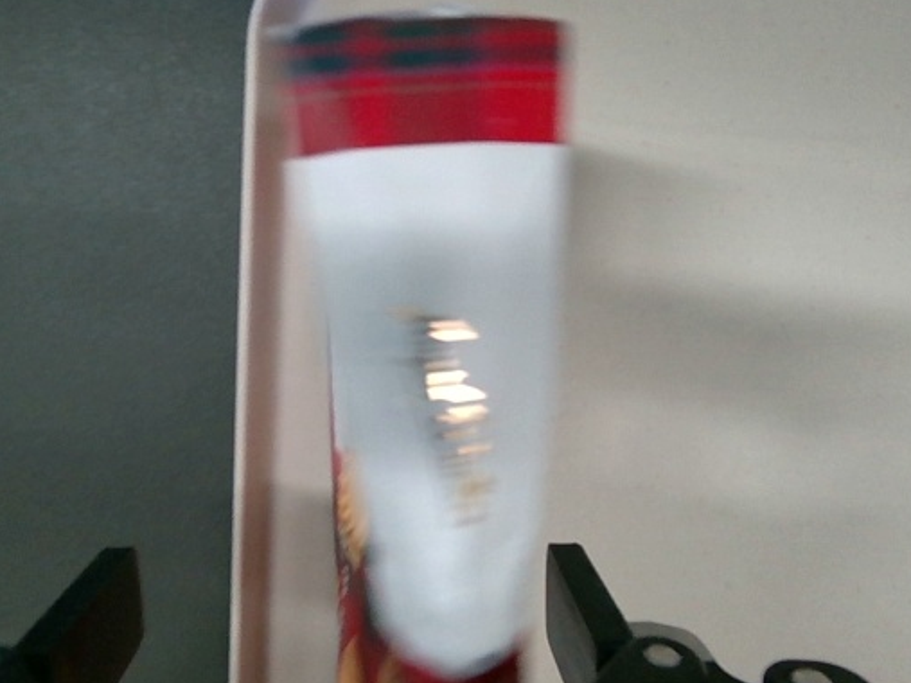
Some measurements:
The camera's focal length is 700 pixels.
wrist-cam gripper alignment to the thin dark-red-and-white cardboard cookie box at column 430, row 374 ... 1 inch to the right, 2 inches up
